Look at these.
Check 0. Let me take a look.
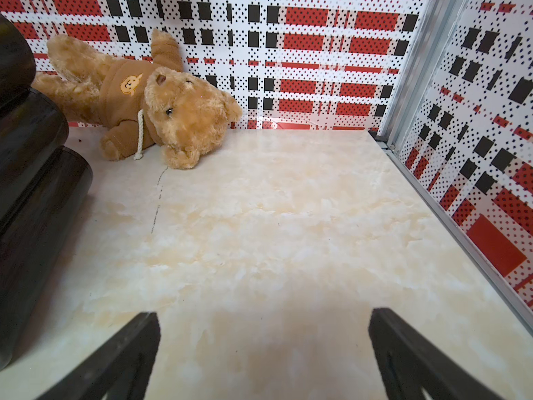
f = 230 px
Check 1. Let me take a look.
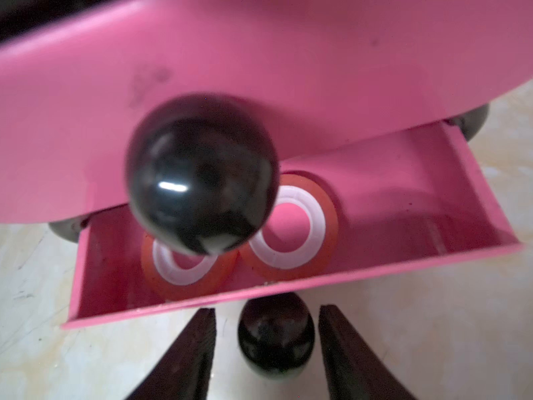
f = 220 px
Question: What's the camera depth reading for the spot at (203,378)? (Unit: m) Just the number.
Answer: 0.086

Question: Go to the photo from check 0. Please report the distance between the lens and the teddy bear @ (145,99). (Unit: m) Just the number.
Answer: 0.318

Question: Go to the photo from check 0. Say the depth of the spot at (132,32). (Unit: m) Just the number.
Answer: 0.378

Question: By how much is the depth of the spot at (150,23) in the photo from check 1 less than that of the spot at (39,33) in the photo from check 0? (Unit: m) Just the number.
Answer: 0.332

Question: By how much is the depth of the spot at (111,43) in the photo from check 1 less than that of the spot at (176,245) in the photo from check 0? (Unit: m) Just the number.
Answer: 0.206

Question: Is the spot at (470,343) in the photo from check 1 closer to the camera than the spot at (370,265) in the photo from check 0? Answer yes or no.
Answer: Yes

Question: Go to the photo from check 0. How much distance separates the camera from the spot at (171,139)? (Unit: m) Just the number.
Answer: 0.331

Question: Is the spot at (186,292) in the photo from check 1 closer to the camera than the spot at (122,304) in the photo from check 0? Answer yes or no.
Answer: Yes

